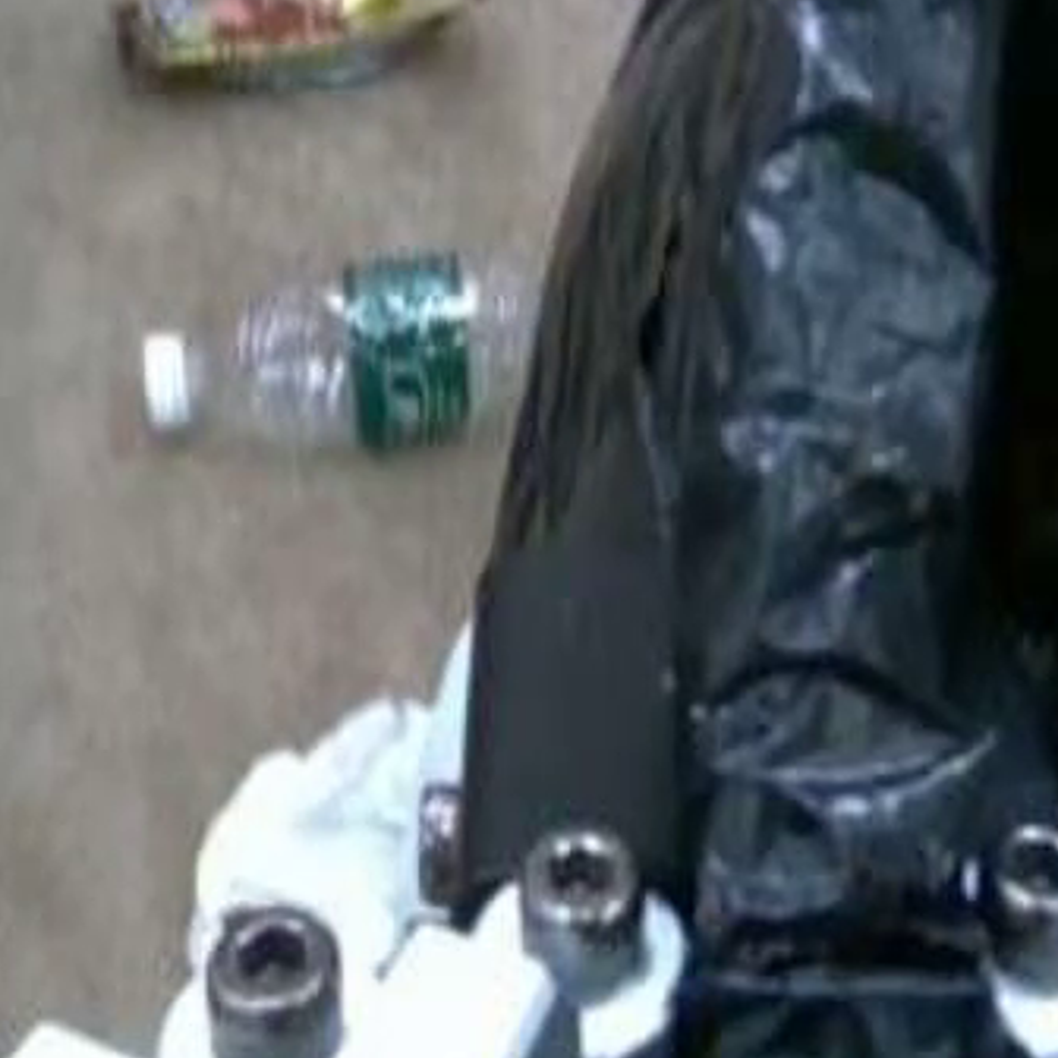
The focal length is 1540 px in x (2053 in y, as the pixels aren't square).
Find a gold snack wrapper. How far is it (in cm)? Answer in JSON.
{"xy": [303, 29], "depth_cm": 82.7}
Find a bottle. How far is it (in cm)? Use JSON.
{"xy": [398, 354], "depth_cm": 68.2}
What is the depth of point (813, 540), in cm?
10.5
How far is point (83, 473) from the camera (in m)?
0.686
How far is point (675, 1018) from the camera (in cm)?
9.4
